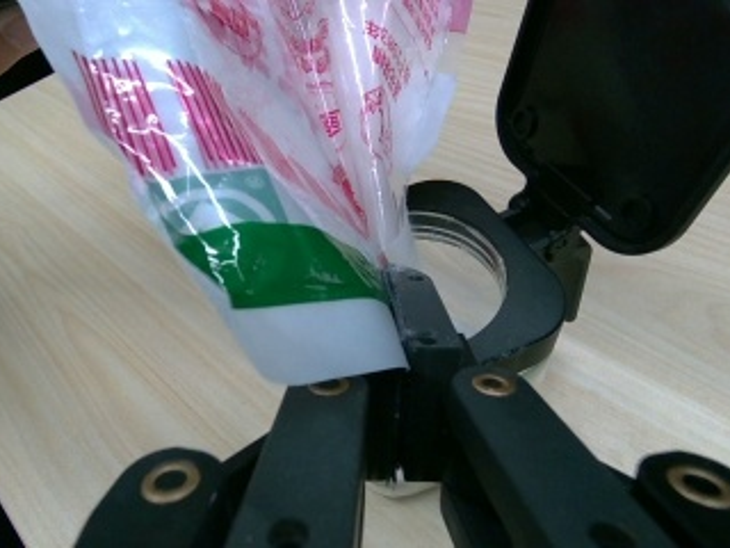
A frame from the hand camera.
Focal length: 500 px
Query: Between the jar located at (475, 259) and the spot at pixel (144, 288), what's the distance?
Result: Approximately 19.0 cm.
